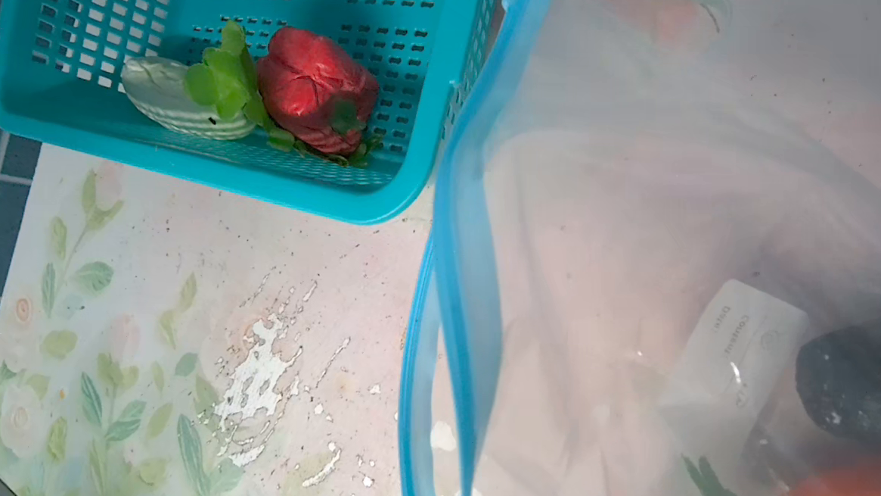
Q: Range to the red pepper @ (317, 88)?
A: 0.299 m.
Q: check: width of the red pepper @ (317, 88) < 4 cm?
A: No.
